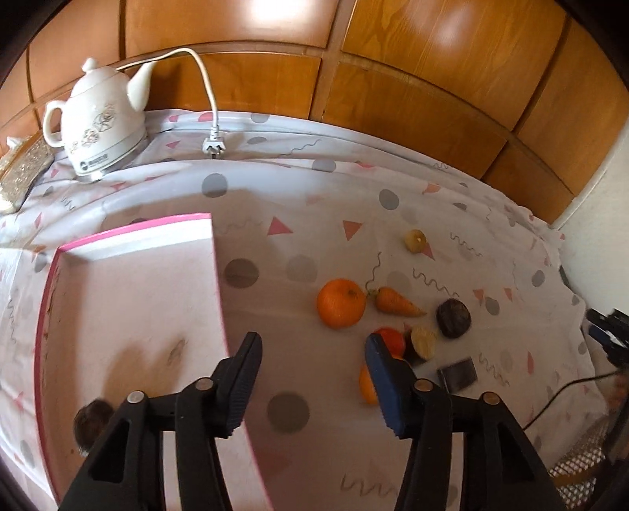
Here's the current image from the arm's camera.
From this vantage point, how far off is the pink-rimmed tray seen at x=134, y=243, in metres? Use a full sentence. Answer: The pink-rimmed tray seen at x=134, y=243 has a depth from the camera of 0.188 meters.
Checking: how far is the small yellow fruit seen at x=415, y=239 from my camera right now, in metres? Use a full sentence. Answer: In camera coordinates, the small yellow fruit seen at x=415, y=239 has a depth of 0.265 meters.
Tell me how far into the scene the cut dark fruit seen at x=423, y=343 sits, measured from the camera. Use metres. Use a full sentence. Answer: The range from the camera to the cut dark fruit seen at x=423, y=343 is 0.185 meters.
In terms of depth, which comes first from the camera: the red fruit seen at x=393, y=340 or the dark round fruit seen at x=453, y=317? Use a full sentence. Answer: Out of the red fruit seen at x=393, y=340 and the dark round fruit seen at x=453, y=317, closest to the camera is the red fruit.
